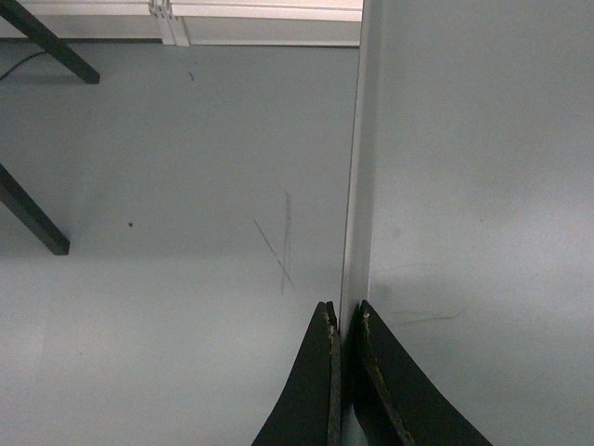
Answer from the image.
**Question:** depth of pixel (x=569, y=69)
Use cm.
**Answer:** approximately 12.7 centimeters

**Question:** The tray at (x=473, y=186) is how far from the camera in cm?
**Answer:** approximately 11.1 centimeters

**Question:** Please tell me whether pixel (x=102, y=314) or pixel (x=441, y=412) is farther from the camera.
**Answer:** pixel (x=102, y=314)

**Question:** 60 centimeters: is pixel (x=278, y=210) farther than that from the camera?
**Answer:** yes

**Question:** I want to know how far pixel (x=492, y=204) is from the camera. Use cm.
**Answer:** approximately 11.0 centimeters

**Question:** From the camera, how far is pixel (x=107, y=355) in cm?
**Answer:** approximately 86.3 centimeters

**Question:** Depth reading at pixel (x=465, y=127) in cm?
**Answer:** approximately 11.5 centimeters

